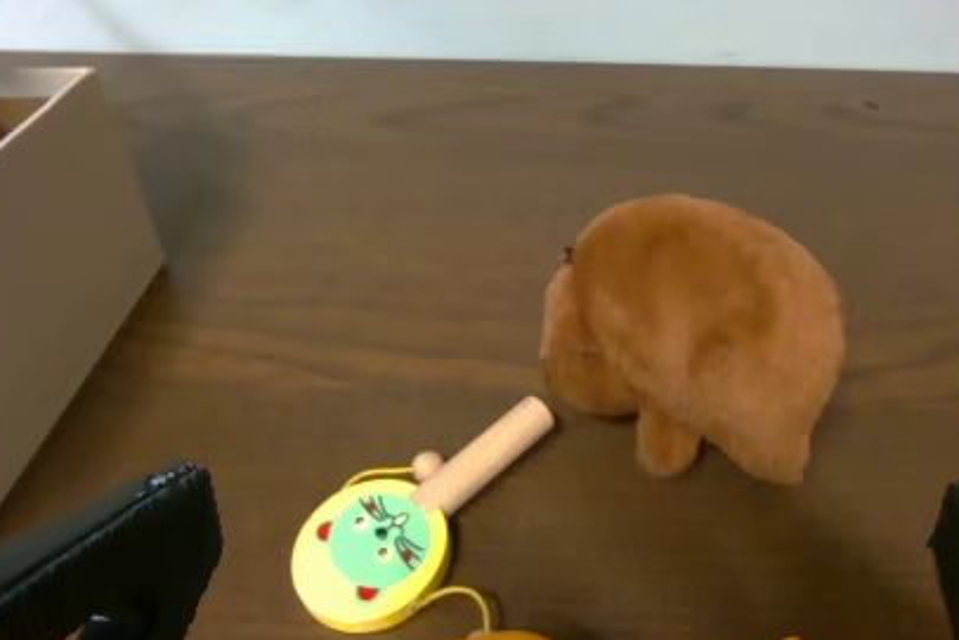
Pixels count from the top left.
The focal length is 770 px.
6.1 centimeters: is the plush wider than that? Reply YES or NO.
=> YES
